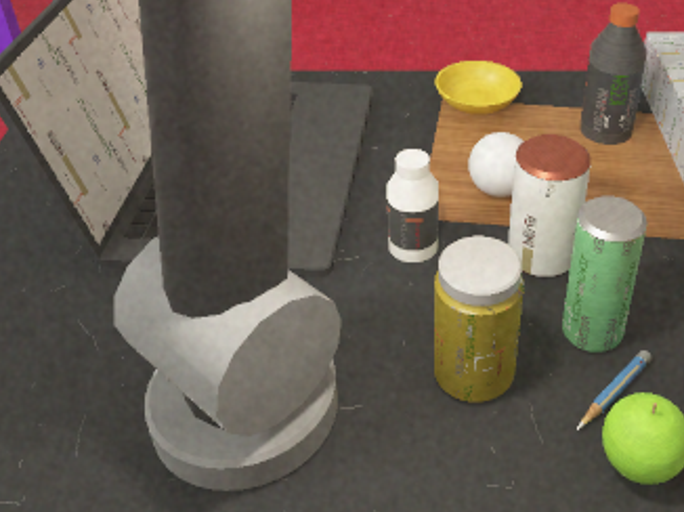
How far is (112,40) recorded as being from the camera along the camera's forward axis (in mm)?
846

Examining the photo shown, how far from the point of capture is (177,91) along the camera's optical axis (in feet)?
1.50

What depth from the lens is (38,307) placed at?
30.57 inches

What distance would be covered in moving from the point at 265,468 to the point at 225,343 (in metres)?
0.12

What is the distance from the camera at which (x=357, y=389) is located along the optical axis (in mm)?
681

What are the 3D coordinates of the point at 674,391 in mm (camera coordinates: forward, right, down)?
(650, 269, 111)

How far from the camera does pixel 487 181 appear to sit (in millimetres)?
807

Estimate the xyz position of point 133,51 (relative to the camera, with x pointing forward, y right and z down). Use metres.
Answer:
(0.882, -0.216, -0.214)

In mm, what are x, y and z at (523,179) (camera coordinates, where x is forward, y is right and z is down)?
(690, 155, -65)

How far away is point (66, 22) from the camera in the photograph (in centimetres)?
77.7

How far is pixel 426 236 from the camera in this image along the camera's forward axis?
30.00 inches

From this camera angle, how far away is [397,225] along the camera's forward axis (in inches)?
29.80

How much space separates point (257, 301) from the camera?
21.57 inches
